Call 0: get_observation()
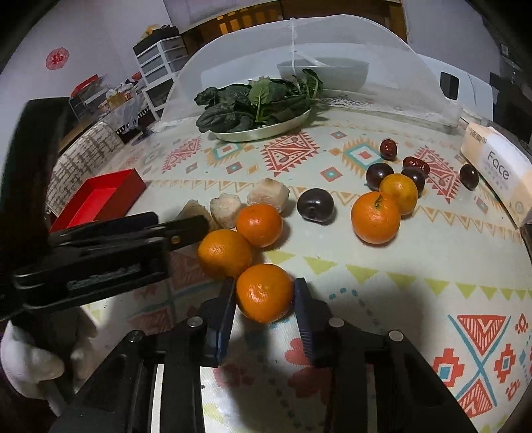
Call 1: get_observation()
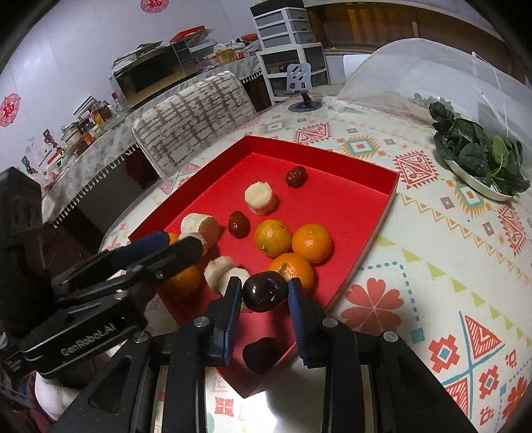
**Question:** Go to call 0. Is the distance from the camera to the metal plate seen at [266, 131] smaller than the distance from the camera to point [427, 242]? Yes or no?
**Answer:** No.

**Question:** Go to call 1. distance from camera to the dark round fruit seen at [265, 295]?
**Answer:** 11.5 cm.

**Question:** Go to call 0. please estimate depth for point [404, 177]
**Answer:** 12.4 cm.

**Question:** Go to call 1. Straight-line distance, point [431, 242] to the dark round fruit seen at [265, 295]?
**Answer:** 17.0 cm.

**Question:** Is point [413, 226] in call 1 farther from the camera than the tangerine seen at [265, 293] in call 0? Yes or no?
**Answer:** Yes.

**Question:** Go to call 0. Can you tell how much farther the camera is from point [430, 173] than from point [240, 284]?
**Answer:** 5.1 cm.

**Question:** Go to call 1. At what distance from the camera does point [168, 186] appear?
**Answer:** 34.3 cm.

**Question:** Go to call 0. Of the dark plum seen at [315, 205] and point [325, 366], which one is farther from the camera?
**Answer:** The dark plum seen at [315, 205].

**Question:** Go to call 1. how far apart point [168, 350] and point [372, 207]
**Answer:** 21.2 cm.

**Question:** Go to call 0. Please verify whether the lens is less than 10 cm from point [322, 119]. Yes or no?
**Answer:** No.

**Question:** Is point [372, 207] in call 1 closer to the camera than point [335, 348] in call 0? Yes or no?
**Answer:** No.

